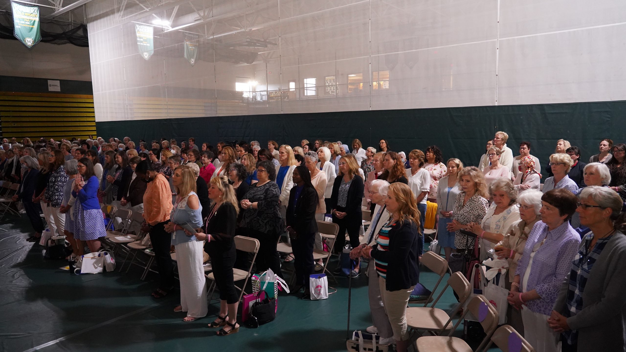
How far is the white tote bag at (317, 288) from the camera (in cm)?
467.6
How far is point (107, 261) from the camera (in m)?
5.934
